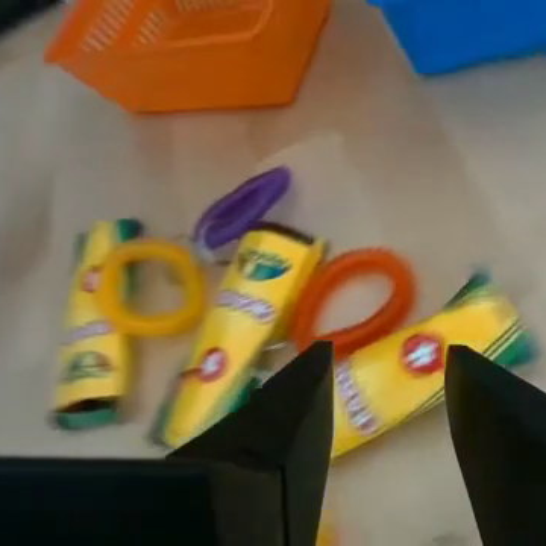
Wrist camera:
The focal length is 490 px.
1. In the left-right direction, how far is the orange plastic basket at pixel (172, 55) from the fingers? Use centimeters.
left: 10.0
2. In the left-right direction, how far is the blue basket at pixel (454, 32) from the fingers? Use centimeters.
right: 4.1
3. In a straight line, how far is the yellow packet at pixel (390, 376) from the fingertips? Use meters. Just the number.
0.059
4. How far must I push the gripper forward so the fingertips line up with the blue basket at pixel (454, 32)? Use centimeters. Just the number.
14.6
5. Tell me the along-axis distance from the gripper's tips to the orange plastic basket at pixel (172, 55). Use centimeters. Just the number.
18.8
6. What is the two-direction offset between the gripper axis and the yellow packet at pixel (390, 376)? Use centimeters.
right: 0.7; down: 3.3
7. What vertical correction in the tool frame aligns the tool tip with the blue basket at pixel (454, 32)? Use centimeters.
up: 8.4
